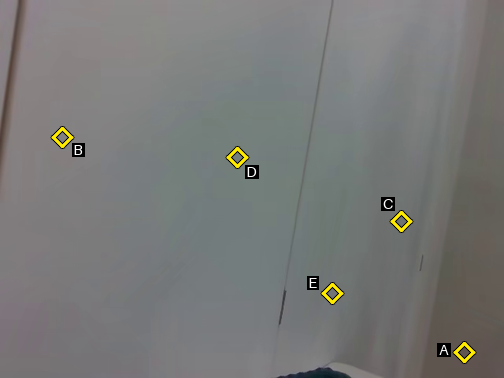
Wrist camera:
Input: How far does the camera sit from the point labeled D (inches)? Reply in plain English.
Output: Looks like 17.6 in.
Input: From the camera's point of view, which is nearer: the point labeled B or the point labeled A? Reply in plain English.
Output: It's the point labeled B.
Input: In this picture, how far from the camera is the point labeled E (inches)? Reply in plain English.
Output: Somewhere near 28.6 in.
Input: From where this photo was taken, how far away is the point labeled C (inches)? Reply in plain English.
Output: 39.7 in from the camera.
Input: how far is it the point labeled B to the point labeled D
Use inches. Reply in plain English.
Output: roughly 7.5 in
